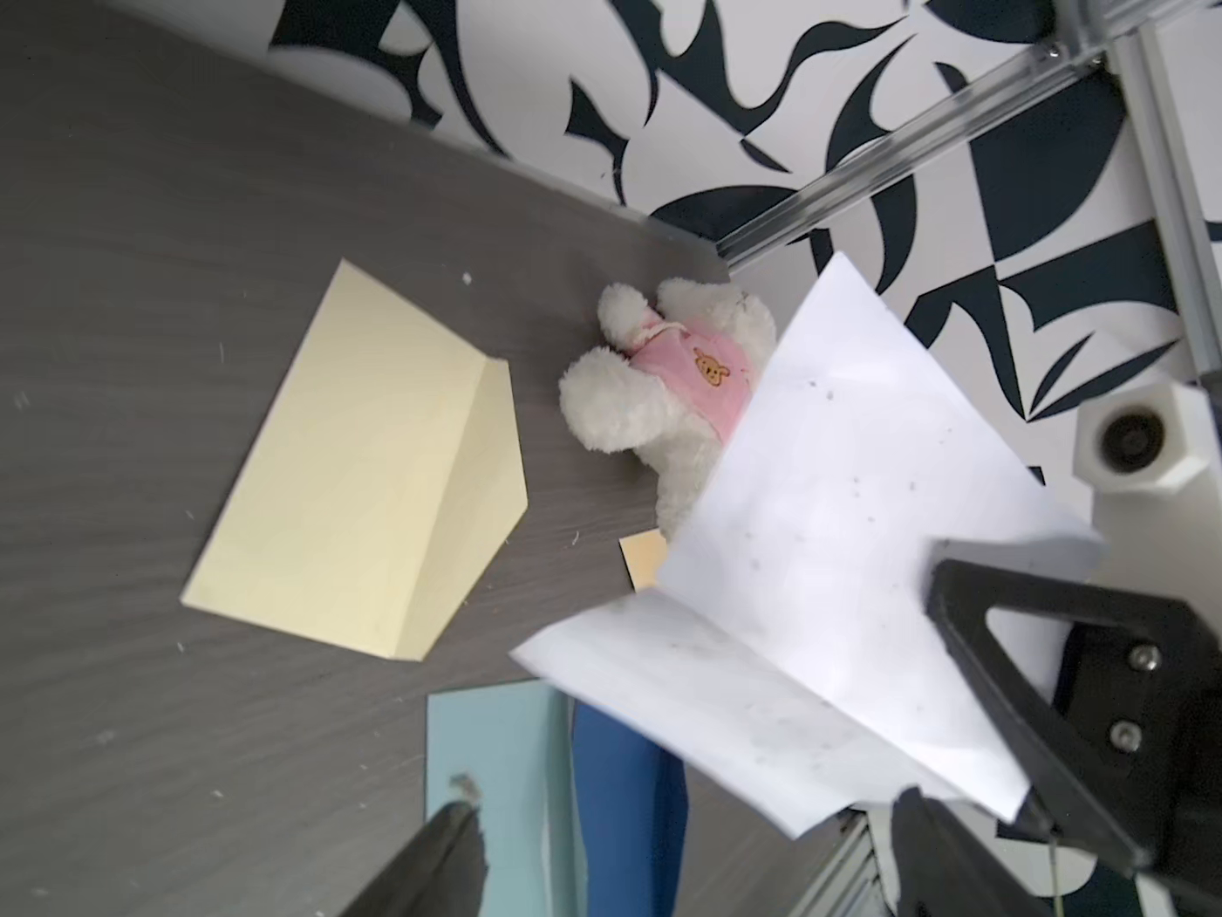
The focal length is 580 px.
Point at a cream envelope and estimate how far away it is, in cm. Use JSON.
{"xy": [378, 499], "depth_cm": 38.0}
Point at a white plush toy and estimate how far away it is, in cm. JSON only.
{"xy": [657, 398], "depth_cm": 48.3}
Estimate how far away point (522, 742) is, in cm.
42.1
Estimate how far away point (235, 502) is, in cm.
32.1
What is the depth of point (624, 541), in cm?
54.1
